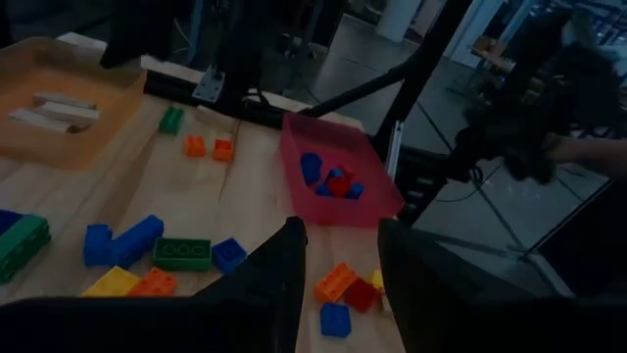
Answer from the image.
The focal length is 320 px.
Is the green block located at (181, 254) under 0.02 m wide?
nope

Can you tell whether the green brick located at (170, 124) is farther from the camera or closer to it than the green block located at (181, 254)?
farther

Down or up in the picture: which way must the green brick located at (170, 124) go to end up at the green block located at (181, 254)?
down

